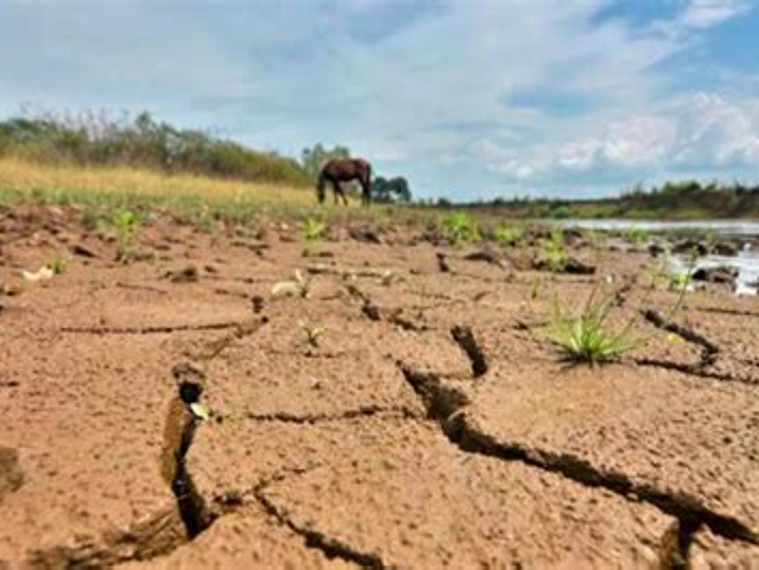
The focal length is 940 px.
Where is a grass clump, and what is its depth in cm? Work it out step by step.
Pixel: (590, 333)
Opposite edges: (549, 324), (640, 343)
Apparent span = √((640 - 549)² + (343 - 324)²) = 93 px
Real span ≈ 14.8 cm
Distance from the camera = focal length × real span / apparent span = 940 × 14.8 / 93 = 149.6 cm
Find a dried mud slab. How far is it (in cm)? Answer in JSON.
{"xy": [670, 444], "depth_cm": 114.6}
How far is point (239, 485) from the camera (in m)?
1.057
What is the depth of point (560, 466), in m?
1.110
